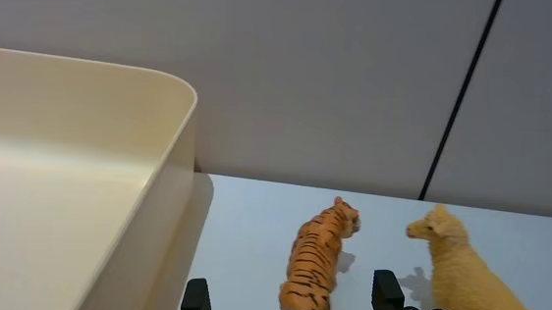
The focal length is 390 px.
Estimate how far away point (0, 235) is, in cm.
24.9
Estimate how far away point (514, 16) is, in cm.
26.1
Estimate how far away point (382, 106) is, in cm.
30.5
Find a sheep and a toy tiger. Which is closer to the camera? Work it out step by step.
Sheep: at (479, 306), depth ≈ 17.4 cm
Toy tiger: at (315, 264), depth ≈ 19.9 cm
Compare the depths: 17.4 < 19.9
Closer to the camera: sheep
